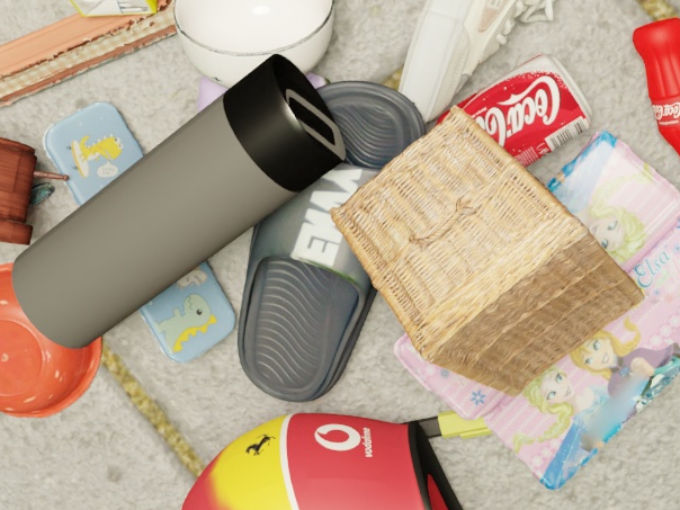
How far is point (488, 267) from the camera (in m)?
0.597
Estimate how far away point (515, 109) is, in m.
0.706
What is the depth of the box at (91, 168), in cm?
78.6
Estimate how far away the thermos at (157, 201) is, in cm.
69.9
